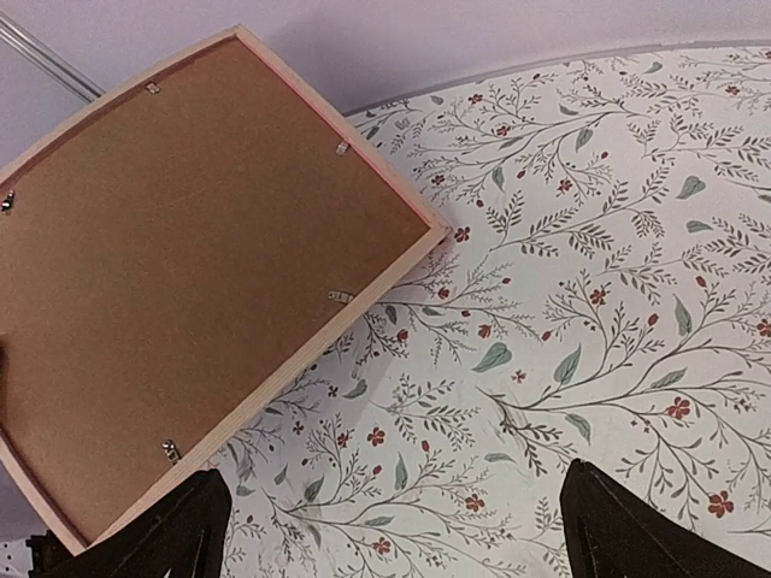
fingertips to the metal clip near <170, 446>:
24.1 centimetres
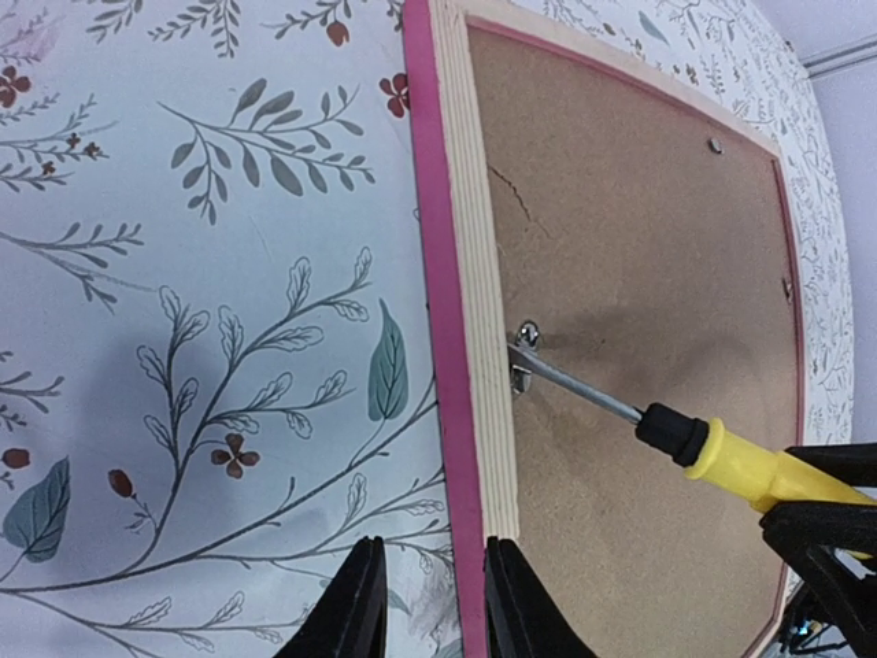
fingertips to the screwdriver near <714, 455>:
7.9 centimetres
